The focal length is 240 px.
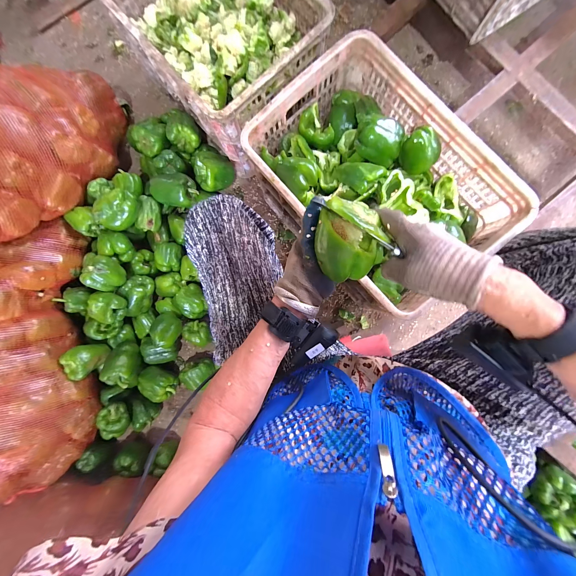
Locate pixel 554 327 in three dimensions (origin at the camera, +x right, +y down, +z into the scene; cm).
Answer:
(21.9, 3.2, 20.1)

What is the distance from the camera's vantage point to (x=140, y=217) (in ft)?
2.27

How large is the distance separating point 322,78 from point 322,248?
1.571 ft

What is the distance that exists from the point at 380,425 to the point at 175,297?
649mm

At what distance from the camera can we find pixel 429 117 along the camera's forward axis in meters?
0.51

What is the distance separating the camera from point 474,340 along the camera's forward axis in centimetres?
24.9

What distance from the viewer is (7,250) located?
1.981ft

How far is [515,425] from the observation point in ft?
0.97

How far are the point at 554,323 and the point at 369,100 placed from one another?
23.07 inches

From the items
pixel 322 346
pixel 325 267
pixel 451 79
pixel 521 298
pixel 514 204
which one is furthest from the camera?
pixel 451 79

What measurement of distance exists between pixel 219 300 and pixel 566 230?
540mm

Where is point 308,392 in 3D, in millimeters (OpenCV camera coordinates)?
(26, 133, 311)

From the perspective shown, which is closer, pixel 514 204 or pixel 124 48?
pixel 514 204

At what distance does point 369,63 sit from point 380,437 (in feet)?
2.32

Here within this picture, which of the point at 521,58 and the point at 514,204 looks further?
the point at 521,58

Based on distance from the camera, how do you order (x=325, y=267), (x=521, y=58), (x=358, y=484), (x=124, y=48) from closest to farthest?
(x=358, y=484) → (x=325, y=267) → (x=521, y=58) → (x=124, y=48)

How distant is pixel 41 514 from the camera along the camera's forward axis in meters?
0.61

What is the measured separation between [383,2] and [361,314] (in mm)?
997

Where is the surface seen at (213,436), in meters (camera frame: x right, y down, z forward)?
(-0.086, 0.171, 0.282)

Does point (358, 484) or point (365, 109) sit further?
point (365, 109)

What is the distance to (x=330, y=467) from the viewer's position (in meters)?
0.19

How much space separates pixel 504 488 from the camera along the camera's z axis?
7.72 inches

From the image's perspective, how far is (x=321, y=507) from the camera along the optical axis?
0.541 ft
